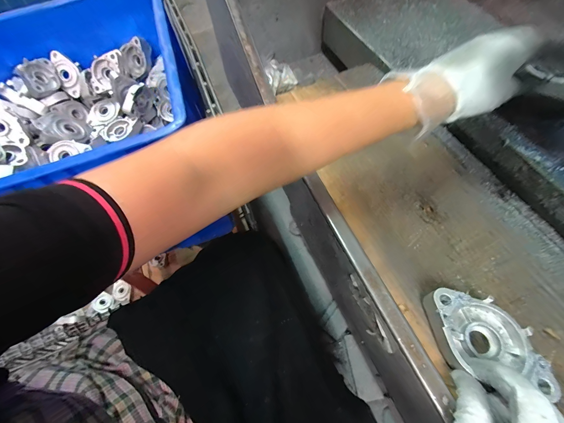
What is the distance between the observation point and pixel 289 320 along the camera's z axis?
21.88 inches

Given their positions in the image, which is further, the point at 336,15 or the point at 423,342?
the point at 336,15

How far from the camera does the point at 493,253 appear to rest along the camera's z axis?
279 millimetres

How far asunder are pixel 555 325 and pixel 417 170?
0.195 meters

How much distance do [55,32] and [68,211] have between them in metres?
0.727

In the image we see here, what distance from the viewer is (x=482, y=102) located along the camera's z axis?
25.7 centimetres

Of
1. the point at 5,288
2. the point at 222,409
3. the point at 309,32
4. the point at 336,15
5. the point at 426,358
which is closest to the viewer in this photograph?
the point at 5,288

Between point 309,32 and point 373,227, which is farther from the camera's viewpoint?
point 309,32

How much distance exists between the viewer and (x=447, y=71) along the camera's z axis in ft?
0.799

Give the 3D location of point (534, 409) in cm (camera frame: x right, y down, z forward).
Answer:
(15.8, 12.4, 17.0)

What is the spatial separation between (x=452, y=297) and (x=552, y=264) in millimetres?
118

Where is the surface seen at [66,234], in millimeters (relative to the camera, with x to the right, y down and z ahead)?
(-140, 15, 177)

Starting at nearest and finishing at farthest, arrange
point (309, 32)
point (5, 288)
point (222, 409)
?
1. point (5, 288)
2. point (222, 409)
3. point (309, 32)

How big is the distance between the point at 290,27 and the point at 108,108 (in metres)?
0.482

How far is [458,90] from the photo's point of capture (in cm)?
24.6

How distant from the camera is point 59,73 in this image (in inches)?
24.56

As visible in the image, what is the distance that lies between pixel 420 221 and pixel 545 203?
0.422 feet

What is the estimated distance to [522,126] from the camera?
12.36 inches

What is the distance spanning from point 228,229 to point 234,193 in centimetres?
33.9

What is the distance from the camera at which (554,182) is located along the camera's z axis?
0.915ft

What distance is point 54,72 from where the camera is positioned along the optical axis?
2.033 feet

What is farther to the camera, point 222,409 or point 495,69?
point 222,409

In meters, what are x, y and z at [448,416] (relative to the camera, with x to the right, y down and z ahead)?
(0.127, 0.156, 0.207)
